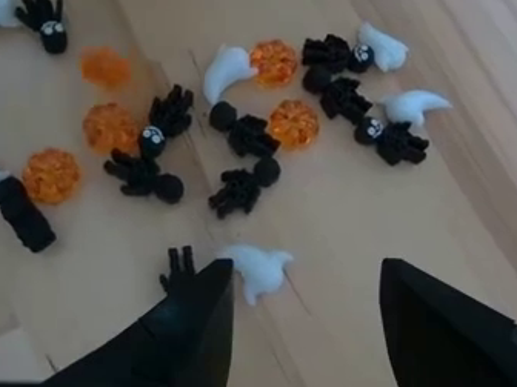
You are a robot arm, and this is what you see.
if the fingers only open to 0.05 m, is the orange pumpkin trinket at <50, 177> narrow enough for them?
=> yes
which way should the orange pumpkin trinket at <50, 177> move sideways to be horizontally centered in the image? one word please.
=> right
